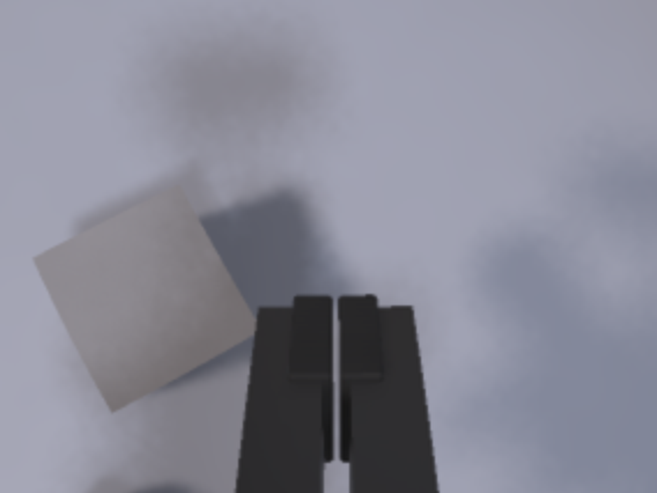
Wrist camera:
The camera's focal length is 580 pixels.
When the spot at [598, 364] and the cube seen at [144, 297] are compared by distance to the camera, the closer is the cube seen at [144, 297].
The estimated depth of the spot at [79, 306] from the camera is 5.6 in.
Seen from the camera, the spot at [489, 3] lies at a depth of 10.3 in.
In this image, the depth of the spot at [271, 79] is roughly 8.7 in.
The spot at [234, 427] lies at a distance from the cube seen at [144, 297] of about 2.6 in.
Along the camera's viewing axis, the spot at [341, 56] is 9.1 in out.
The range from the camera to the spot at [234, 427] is 7.5 in.
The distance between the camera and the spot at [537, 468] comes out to 8.5 in.
